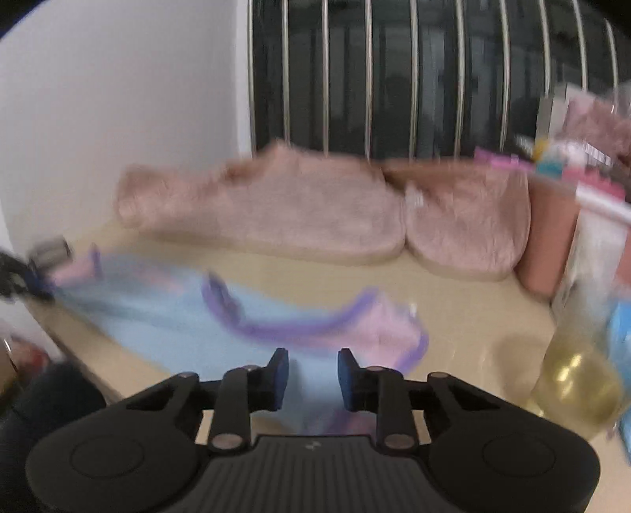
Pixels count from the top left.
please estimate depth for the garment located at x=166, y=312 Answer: Close to 0.231 metres.
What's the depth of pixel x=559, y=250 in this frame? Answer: That's 0.255 metres.
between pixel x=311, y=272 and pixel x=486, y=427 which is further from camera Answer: Pixel x=311, y=272.
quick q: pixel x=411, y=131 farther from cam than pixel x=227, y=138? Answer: no
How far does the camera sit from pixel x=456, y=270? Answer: The depth is 0.300 metres.
